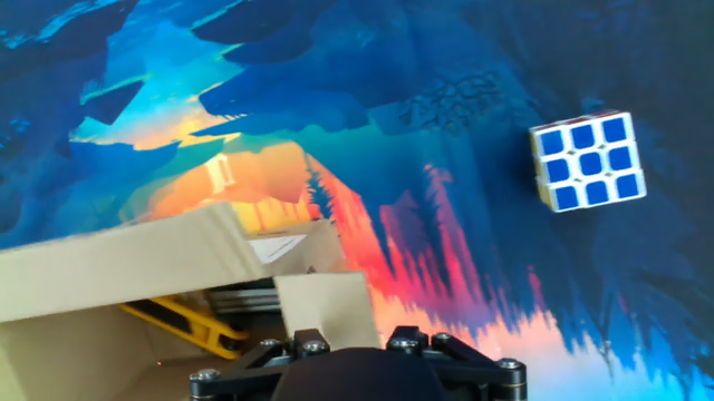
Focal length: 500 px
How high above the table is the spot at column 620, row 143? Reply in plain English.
It's 5.7 cm up.
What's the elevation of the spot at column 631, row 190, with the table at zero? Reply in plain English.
Its height is 5.6 cm.
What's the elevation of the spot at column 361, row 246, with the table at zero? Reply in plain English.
Its height is 0.0 cm.
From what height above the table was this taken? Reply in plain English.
The camera is at 39.6 cm.
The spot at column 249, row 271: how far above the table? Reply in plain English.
Its height is 15.0 cm.
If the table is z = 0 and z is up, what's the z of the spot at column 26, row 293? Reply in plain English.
Its height is 15.2 cm.
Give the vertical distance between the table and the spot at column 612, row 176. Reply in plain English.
It's 5.6 cm up.
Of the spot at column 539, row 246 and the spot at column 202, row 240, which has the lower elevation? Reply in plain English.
It's the spot at column 539, row 246.
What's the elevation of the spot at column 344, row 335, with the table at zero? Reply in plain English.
It's 14.9 cm up.
